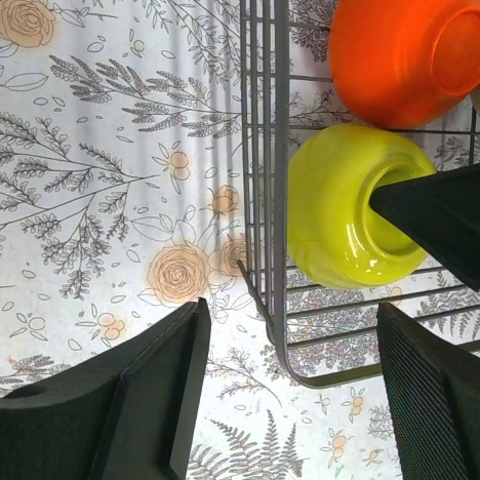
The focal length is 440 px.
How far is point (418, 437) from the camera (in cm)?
9.8
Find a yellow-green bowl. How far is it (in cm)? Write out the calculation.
Pixel: (353, 251)
Edges: (349, 288), (365, 127)
Size in the image = sqrt((365 - 349)^2 + (288 - 127)^2) = 162 px
True size ≈ 9.6 cm
Distance = focal length * true size / size in the image = 440 * 9.6 / 162 = 26.1 cm
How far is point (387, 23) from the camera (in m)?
0.24
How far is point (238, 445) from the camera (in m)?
0.32
